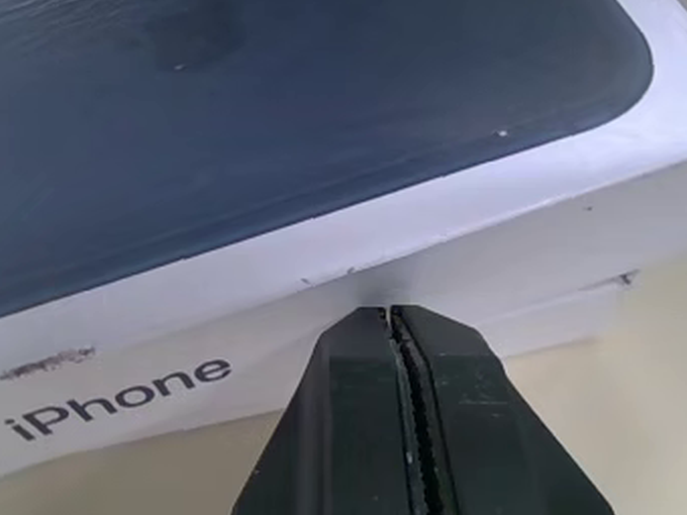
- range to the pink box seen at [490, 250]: pink box not found
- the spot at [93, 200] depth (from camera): 3.8 in
